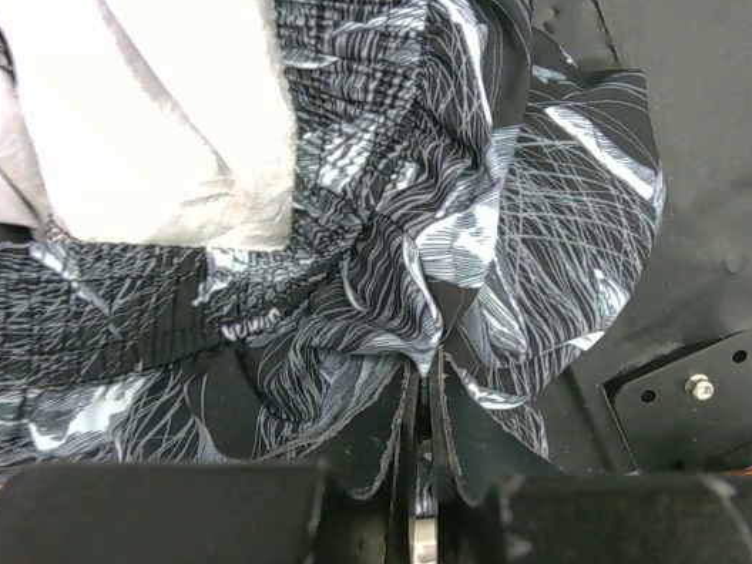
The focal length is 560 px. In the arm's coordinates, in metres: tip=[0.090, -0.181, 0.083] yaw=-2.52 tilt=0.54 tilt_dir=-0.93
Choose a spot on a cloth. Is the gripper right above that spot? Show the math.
Cloth: pixel (153, 87)
Going straight down, the gripper lands at: (424, 365)
Error right in the image ≈ -0.076 m
Error up in the image ≈ 0.071 m
Image right, in the arm's axes = (cos(yaw), sin(yaw)) = (cos(-2.52), sin(-2.52)) = (-0.813, -0.582)
Image up, in the arm's axes = (-sin(yaw), cos(yaw)) = (0.582, -0.813)
Move = error right × image right + error up × image up = -0.076 × (-0.813, -0.582) + 0.071 × (0.582, -0.813) = (0.103, -0.013) m
Target = tip + move = (0.090, -0.181) + (0.103, -0.013) = (0.193, -0.194) m
Distance to move = √(0.103² + (-0.013)²) = 0.104 m
Lined up (within 0.02 m)? 0.104 ≥ 0.02, so no
